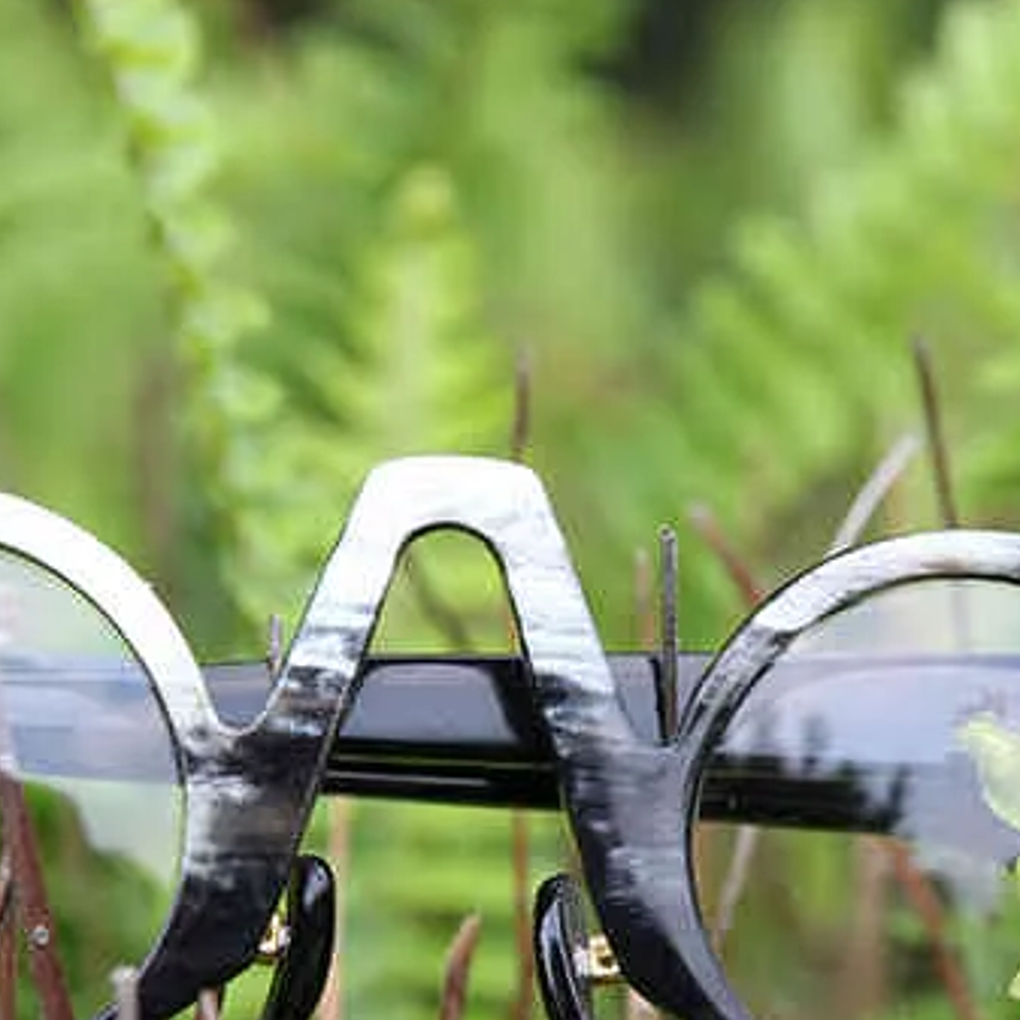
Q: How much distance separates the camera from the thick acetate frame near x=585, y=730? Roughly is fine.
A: 10 in
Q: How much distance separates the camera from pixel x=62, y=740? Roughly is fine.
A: 10 in
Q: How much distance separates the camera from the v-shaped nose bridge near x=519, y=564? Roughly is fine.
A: 10 in
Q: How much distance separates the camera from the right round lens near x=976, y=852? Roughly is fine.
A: 11 in
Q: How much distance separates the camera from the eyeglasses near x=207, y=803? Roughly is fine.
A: 10 in
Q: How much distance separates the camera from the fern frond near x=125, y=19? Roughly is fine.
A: 12 in
